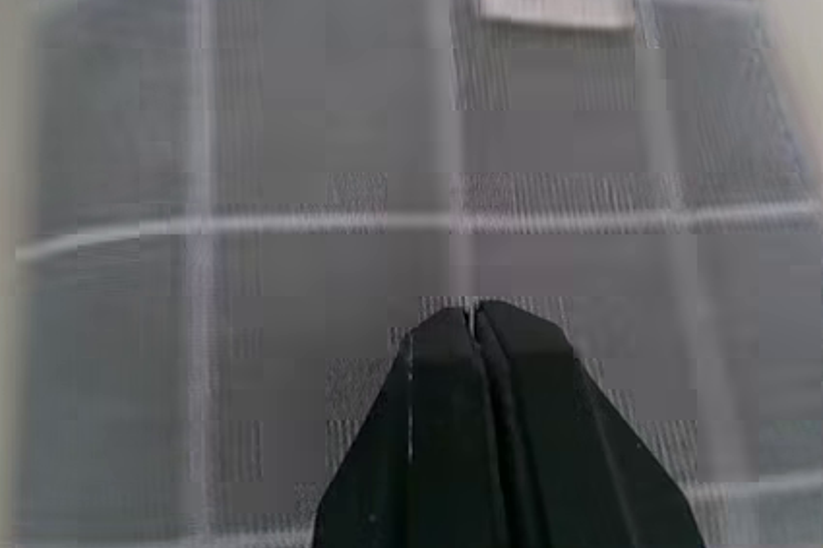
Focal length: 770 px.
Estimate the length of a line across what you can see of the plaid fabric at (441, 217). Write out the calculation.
Physical size ≈ 12.3 cm
Edges: (31, 217), (822, 217)
Apparent size = 822 − 31 = 791 px
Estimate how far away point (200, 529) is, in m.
0.09
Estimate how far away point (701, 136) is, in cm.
12.3
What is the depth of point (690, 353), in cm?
10.9
